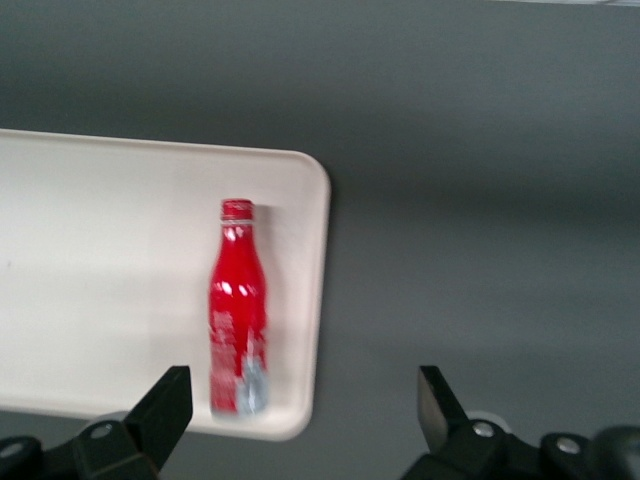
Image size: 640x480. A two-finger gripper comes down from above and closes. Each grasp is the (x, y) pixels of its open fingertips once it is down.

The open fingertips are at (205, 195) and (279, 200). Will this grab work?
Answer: No

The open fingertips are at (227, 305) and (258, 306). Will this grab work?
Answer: No

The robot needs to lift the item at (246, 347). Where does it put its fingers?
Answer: [[205, 304], [279, 305]]

